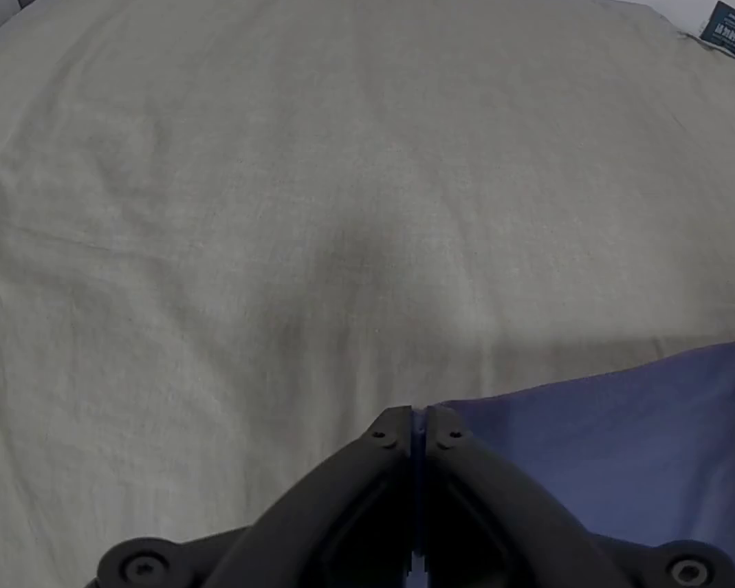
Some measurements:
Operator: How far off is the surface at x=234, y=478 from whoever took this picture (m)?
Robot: Approx. 0.176 m.
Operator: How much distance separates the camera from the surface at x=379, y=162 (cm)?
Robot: Approx. 26.8 cm.
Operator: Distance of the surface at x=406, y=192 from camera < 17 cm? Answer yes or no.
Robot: No.
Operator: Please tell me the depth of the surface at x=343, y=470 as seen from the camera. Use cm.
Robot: Approx. 8.2 cm.
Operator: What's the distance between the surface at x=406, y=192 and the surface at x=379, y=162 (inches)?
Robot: Approx. 1.3 in.
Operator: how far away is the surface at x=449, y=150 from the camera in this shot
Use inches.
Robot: Approx. 10.9 in.
